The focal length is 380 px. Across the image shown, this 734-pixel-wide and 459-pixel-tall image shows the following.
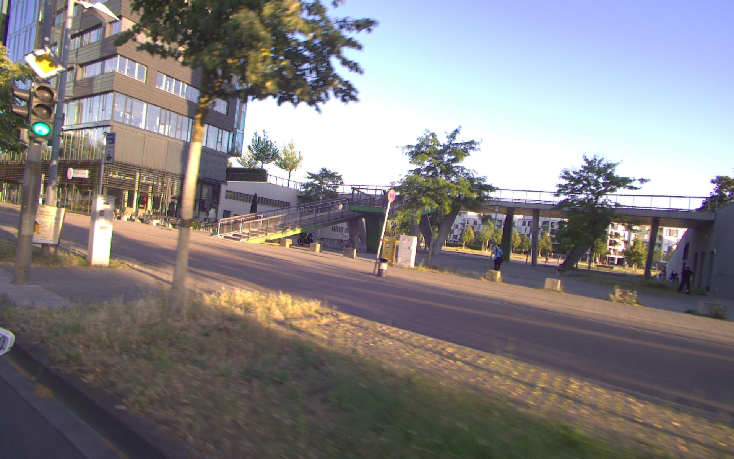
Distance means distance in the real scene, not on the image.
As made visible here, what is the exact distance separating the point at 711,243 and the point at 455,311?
33323 millimetres

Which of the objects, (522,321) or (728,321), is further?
(728,321)

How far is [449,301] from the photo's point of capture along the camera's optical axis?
10.5 meters

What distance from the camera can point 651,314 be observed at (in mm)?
12030

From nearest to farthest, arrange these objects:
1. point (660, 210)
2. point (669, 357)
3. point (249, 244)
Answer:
point (669, 357) → point (249, 244) → point (660, 210)

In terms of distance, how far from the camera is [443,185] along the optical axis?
17.8m

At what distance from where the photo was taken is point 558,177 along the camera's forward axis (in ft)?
96.2

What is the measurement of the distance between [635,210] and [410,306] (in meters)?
32.7

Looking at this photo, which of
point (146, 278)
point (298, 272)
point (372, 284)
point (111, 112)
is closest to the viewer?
point (146, 278)

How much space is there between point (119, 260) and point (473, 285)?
12.0 metres

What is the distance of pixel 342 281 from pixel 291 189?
4261 centimetres

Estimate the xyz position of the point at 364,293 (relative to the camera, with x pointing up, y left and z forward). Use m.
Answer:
(-1.41, 0.10, 10.31)

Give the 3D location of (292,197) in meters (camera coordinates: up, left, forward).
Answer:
(5.71, 10.71, 53.12)

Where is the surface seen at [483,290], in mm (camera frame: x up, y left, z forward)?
(-1745, -4045, 13353)

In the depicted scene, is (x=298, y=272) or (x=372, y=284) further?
(x=298, y=272)

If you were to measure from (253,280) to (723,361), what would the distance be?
34.7 ft

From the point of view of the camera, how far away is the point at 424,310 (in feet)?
29.5

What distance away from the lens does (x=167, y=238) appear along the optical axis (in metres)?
21.1

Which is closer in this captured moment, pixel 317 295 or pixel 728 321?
pixel 317 295

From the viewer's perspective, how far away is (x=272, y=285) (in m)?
10.1

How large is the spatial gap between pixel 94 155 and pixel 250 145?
956 inches

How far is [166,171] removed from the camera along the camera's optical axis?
37732 mm

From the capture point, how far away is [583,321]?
974 cm
